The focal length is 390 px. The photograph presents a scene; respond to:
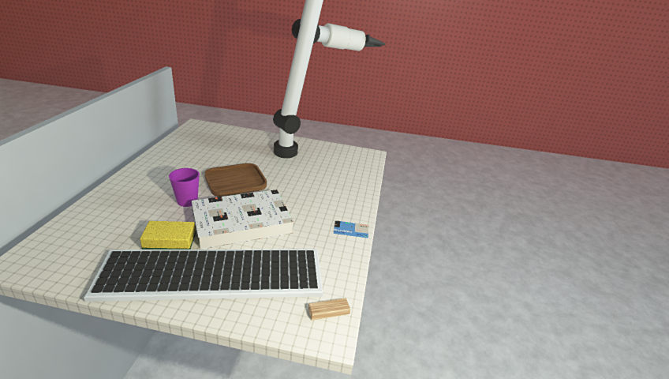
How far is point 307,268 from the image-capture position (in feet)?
2.709

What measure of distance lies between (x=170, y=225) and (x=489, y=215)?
2.192 m

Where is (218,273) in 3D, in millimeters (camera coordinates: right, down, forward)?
(-232, 168, 783)

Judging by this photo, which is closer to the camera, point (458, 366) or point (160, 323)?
point (160, 323)

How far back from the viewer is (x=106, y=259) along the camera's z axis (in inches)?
31.11

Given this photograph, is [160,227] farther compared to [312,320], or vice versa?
[160,227]

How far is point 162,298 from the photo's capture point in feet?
2.398

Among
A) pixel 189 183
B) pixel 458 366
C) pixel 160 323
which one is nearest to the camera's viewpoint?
pixel 160 323

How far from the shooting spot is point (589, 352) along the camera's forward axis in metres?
1.723

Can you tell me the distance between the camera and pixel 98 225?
0.896 metres

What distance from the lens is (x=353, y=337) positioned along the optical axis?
70.7cm

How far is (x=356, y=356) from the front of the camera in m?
1.592

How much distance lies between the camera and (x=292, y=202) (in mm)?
1051

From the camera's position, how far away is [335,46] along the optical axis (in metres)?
1.241

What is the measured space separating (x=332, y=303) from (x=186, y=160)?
27.22 inches

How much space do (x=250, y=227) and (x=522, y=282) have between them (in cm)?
171.2

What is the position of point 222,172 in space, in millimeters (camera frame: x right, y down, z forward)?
(-326, -49, 1140)

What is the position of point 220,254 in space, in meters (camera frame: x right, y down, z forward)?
(-0.241, 0.137, 0.830)

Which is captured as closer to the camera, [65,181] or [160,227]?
[160,227]

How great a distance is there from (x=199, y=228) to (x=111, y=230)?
0.673 feet

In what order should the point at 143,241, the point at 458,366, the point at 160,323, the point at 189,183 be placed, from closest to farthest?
1. the point at 160,323
2. the point at 143,241
3. the point at 189,183
4. the point at 458,366

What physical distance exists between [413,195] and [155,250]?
208.8 centimetres

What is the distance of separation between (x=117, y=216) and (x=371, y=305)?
1.228m
